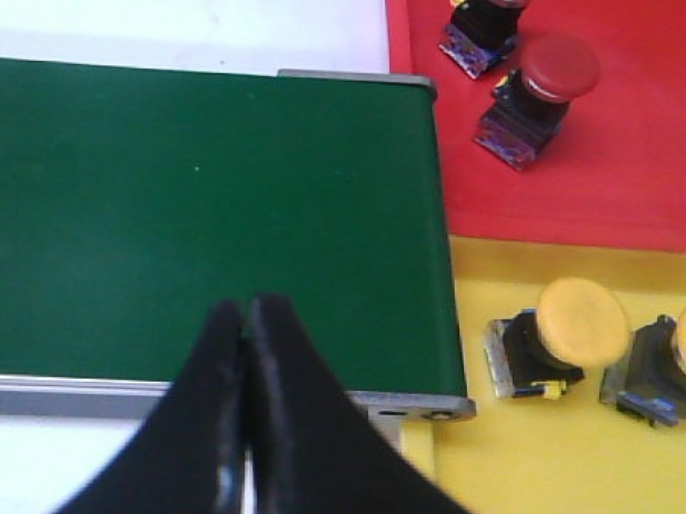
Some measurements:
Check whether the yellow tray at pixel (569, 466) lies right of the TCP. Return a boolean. True
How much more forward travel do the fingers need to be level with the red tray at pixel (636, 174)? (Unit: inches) Looks like 11.7 inches.
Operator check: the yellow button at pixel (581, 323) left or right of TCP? Right, no doubt.
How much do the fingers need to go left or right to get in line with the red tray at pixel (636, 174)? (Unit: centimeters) 21.5 centimeters right to line up with the red tray at pixel (636, 174).
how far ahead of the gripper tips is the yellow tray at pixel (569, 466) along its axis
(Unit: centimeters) Roughly 17.5 centimeters.
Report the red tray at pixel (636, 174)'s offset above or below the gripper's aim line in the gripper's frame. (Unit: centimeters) The gripper's vertical error to the red tray at pixel (636, 174), expressed in its own frame, is 8.9 centimeters down.
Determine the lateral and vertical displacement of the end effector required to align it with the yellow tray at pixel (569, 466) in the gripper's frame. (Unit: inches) To center the yellow tray at pixel (569, 466) on the tool axis, the gripper moves 5.7 inches right and 7.2 inches down.
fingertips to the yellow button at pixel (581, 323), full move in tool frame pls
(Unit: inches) In the end effector's own frame, reaching the yellow button at pixel (581, 323) takes a move of 5.1 inches right, 3.9 inches down and 6.4 inches forward.
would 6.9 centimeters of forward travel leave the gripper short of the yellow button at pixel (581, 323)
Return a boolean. True
